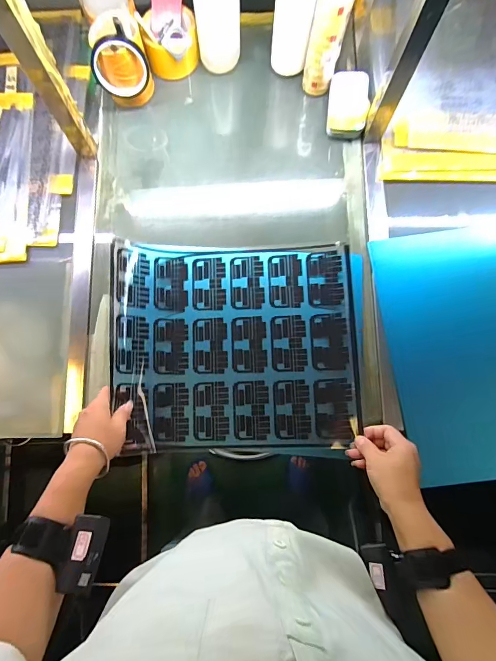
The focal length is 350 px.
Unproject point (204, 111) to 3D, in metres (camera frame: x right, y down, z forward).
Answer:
(-0.090, -0.436, 0.742)

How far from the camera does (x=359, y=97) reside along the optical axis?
0.64 m

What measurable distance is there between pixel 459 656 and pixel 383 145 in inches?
27.31

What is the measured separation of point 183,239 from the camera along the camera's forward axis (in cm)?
60.5

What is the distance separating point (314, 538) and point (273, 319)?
318mm

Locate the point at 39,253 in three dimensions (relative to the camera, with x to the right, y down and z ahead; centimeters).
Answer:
(-36.0, -13.1, 60.0)

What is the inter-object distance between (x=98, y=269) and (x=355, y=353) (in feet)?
1.46

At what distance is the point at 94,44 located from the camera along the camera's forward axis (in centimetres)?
56.6

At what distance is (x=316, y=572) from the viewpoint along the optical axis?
13.41 inches

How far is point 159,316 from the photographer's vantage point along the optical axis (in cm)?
56.8

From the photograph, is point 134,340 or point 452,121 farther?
point 452,121

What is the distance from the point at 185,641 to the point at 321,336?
44.6 centimetres

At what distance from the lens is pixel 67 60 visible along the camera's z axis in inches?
27.20

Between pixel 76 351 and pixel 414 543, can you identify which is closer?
pixel 414 543

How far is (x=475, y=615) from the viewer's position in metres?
0.33

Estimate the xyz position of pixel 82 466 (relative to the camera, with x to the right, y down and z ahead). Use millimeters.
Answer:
(-200, 165, 405)

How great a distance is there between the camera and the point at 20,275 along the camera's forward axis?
598mm

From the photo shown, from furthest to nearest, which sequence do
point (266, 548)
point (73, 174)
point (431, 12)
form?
point (73, 174), point (431, 12), point (266, 548)

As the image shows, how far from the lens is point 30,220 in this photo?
0.61 m

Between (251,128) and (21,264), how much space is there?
0.52 meters

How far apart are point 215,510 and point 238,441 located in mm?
782

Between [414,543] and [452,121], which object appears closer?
[414,543]

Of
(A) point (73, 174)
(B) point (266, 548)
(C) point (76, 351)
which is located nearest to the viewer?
(B) point (266, 548)
